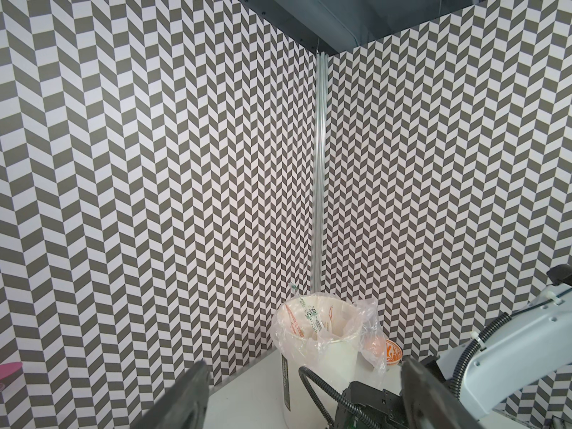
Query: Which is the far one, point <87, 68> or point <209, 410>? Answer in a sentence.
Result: Between point <87, 68> and point <209, 410>, the greater distance from the camera belongs to point <209, 410>.
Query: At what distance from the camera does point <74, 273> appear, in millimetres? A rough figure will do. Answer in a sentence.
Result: The scene depth at point <74, 273> is 428 mm.
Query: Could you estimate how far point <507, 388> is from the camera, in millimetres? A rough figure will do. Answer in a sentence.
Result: Looking through the camera, point <507, 388> is about 255 mm away.
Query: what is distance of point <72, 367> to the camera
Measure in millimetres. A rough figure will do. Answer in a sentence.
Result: Point <72, 367> has a depth from the camera of 431 mm.
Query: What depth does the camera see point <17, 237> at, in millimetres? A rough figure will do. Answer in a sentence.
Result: From the lens, point <17, 237> is about 380 mm away.
